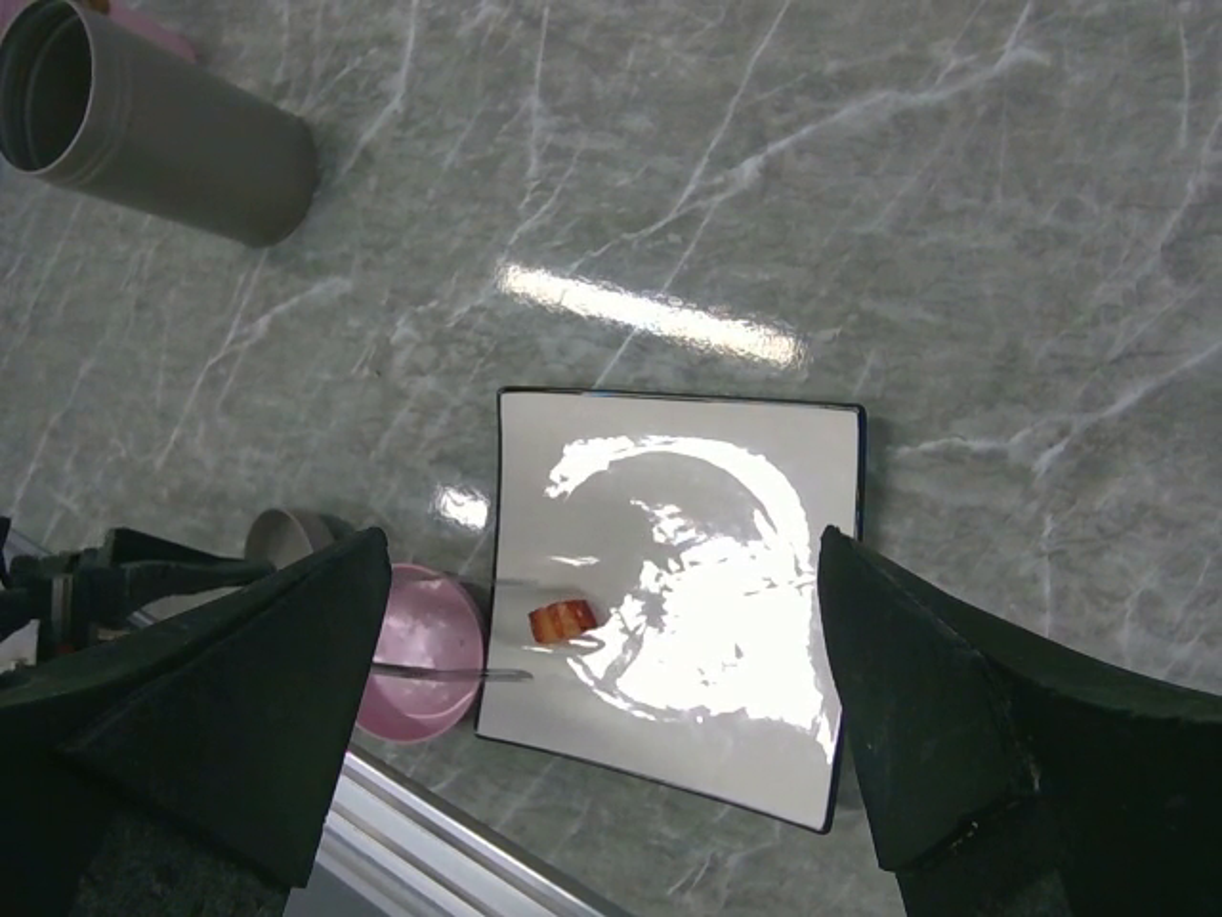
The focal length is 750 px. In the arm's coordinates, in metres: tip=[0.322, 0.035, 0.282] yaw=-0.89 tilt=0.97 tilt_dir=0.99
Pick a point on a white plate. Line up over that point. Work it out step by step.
White plate: pixel (673, 511)
Spot straight below the gripper: (827, 506)
Error right in the picture ≈ -0.084 m
Error up in the picture ≈ -0.004 m
Picture right, in the arm's axes = (cos(yaw), sin(yaw)) = (cos(-0.89), sin(-0.89)) = (0.629, -0.777)
Picture up, in the arm's axes = (-sin(yaw), cos(yaw)) = (0.777, 0.629)
Move = error right × picture right + error up × picture up = -0.084 × (0.629, -0.777) + (-0.004) × (0.777, 0.629) = (-0.056, 0.063) m
Target = tip + move = (0.322, 0.035) + (-0.056, 0.063) = (0.266, 0.098) m
Length of the move = √((-0.056)² + 0.063²) = 0.084 m
Lined up before moving (within 0.02 m)? 0.084 ≥ 0.02, so no
